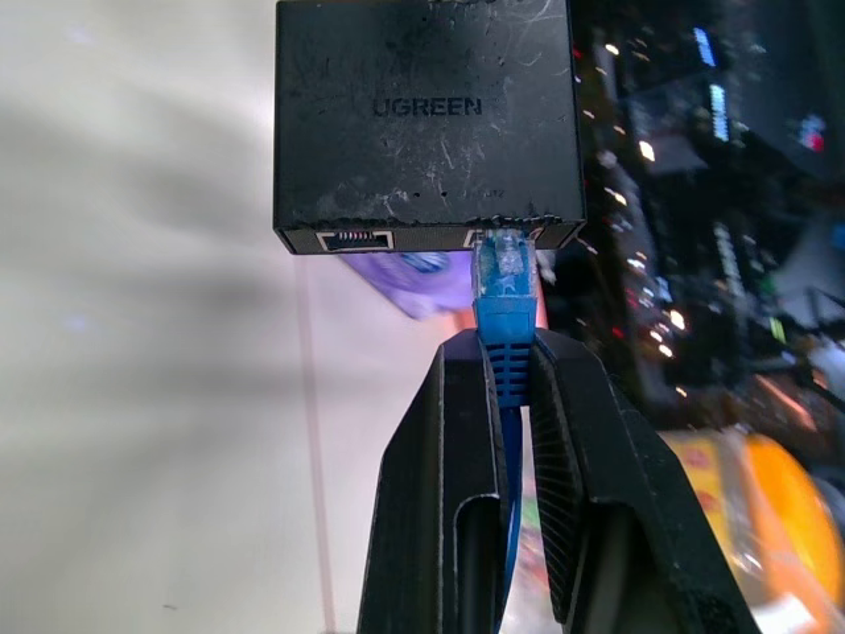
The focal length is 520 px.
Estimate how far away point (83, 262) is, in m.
0.17
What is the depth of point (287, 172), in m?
0.09
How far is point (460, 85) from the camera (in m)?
0.10
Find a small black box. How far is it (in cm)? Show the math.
Pixel: (427, 122)
Edge pixels: (276, 127), (576, 123)
Span in pixels = √((576 − 276)² + (127 − 123)²) = 300 px
Actual span ≈ 5.5 cm
Depth = focal length × actual span / span in pixels = 520 × 5.5 / 300 = 9.5 cm
